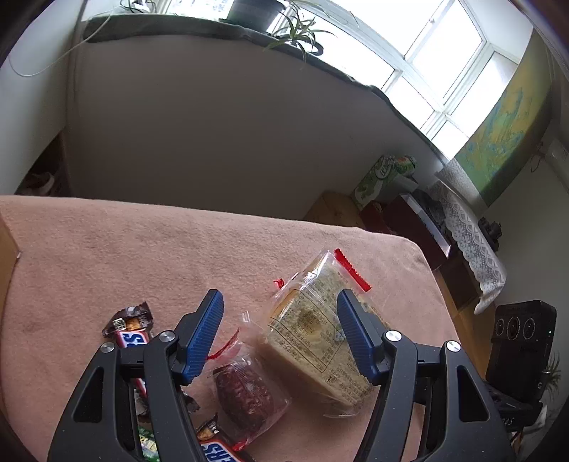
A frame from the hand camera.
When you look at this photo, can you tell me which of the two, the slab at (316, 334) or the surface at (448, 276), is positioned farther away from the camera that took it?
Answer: the surface at (448, 276)
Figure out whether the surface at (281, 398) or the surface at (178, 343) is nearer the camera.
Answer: the surface at (178, 343)
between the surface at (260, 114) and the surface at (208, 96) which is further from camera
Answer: the surface at (260, 114)
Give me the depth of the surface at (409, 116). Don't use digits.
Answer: fifty-seven inches
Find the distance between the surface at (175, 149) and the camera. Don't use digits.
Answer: twenty-two inches
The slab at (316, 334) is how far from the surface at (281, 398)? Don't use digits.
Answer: two inches
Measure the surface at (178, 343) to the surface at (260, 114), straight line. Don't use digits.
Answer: twenty-four inches
